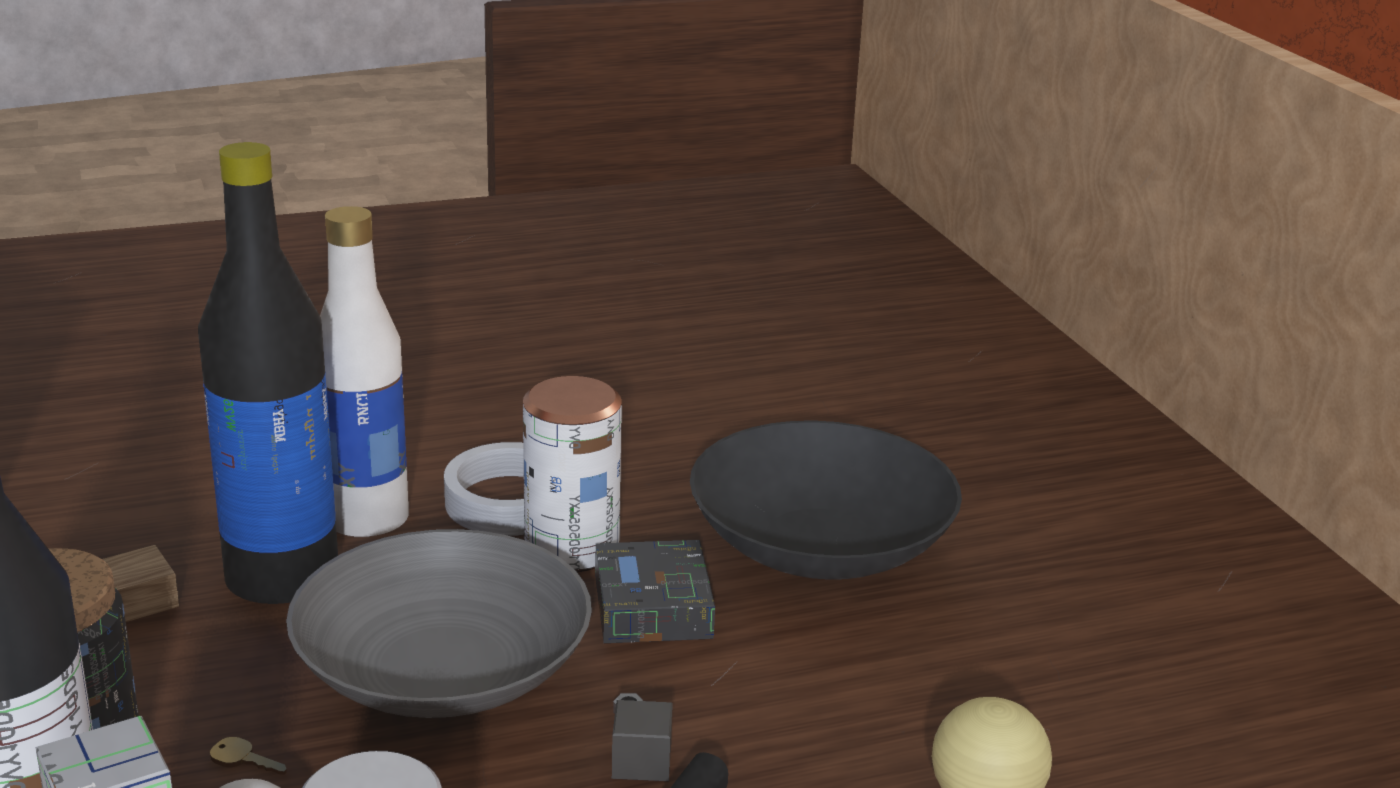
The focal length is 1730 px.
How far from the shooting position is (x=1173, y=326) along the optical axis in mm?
1402

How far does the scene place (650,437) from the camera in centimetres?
136.2

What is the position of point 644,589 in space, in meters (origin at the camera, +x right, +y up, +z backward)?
(-0.036, -0.127, -1.123)

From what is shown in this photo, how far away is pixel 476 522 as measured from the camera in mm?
1225

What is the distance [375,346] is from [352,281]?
0.047 m

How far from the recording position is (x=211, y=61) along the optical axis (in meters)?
4.072

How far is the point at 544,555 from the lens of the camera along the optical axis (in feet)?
3.691

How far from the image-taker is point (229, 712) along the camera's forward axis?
1.037m

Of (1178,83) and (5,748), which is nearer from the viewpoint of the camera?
(5,748)

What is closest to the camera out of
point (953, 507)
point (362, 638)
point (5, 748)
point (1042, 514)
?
point (5, 748)

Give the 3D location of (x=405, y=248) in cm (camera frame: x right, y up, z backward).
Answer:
(-28.8, 14.2, -168.6)

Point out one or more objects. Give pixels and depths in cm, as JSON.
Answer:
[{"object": "cube", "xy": [642, 740], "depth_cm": 98.1}, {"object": "bowl", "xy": [439, 621], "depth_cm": 112.1}]

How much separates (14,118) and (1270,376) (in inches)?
128.56

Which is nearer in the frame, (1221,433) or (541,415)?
(541,415)

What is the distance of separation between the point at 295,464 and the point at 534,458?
156 mm

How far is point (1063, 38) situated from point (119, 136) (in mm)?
2763

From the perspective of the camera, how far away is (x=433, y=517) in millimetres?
1243

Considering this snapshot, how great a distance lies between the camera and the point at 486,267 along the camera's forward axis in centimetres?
165.1
